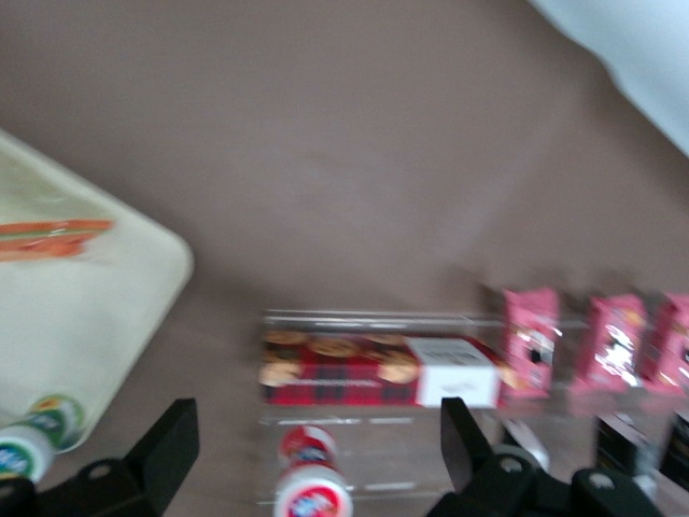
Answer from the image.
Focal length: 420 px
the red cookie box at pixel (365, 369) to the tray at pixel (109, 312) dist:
28 centimeters
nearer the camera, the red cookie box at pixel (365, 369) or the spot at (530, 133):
The red cookie box at pixel (365, 369)
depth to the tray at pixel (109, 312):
43 centimeters
